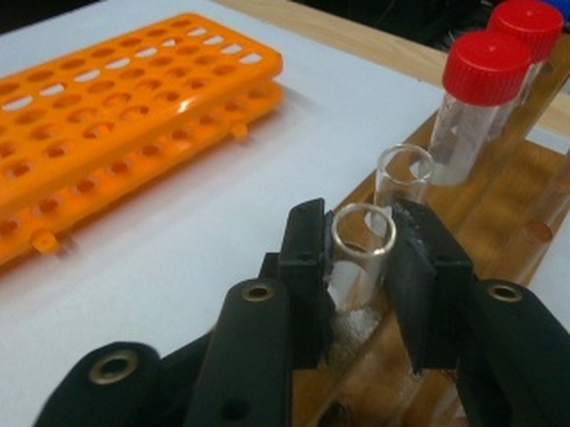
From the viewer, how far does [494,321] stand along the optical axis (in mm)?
58

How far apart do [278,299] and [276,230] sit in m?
0.164

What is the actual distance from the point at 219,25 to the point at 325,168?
0.493 feet

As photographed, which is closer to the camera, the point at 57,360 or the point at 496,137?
the point at 496,137

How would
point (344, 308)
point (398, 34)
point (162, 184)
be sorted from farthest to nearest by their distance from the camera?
point (398, 34) > point (162, 184) > point (344, 308)

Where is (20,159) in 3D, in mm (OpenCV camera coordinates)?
(-140, -29, 219)

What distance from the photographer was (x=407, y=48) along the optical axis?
407 millimetres

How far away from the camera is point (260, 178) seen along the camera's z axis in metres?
0.264

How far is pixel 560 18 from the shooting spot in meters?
0.108

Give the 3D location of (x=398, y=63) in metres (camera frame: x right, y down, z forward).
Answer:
(0.117, -0.155, 0.388)

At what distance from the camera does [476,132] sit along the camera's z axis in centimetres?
10.9

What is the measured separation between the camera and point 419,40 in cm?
150.5

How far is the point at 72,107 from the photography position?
0.250m

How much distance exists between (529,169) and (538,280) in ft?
0.235

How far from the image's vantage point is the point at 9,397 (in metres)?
0.185

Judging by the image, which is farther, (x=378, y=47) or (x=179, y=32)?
(x=378, y=47)

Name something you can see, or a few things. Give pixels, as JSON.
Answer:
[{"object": "uncapped glass tube", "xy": [358, 244]}]

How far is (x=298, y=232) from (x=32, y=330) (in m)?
0.186
